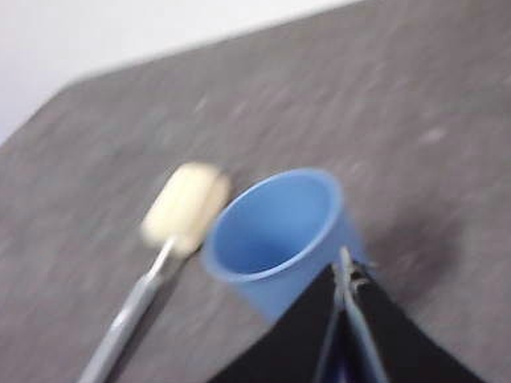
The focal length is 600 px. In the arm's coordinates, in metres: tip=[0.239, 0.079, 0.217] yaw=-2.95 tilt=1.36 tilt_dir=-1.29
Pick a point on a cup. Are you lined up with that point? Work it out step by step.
Cup: at (274, 232)
Going straight down, the gripper lands: below the image
Gap right in the image: about -0.096 m
Gap up in the image: about 0.194 m
Image right, in the arm's axes = (cos(yaw), sin(yaw)) = (cos(-2.95), sin(-2.95)) = (-0.982, -0.190)
Image up, in the arm's axes = (-sin(yaw), cos(yaw)) = (0.190, -0.982)
Move = gap right * image right + gap up * image up = -0.096 * (-0.982, -0.190) + 0.194 * (0.190, -0.982) = (0.131, -0.172) m
Goal = tip + move = (0.239, 0.079) + (0.131, -0.172) = (0.370, -0.093) m
Distance to move = sqrt(0.131^2 + (-0.172)^2) = 0.216 m
Lined up (within 0.02 m)? 0.216 >= 0.02, so no
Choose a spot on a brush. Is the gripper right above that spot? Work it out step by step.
Brush: at (168, 232)
Going straight down, the gripper lands: below the image
Gap right in the image: about -0.222 m
Gap up in the image: about 0.286 m
Image right, in the arm's axes = (cos(yaw), sin(yaw)) = (cos(-2.95), sin(-2.95)) = (-0.982, -0.190)
Image up, in the arm's axes = (-sin(yaw), cos(yaw)) = (0.190, -0.982)
Move = gap right * image right + gap up * image up = -0.222 * (-0.982, -0.190) + 0.286 * (0.190, -0.982) = (0.272, -0.239) m
Goal = tip + move = (0.239, 0.079) + (0.272, -0.239) = (0.511, -0.160) m
Distance to move = sqrt(0.272^2 + (-0.239)^2) = 0.362 m
Lined up (within 0.02 m)? 0.362 >= 0.02, so no
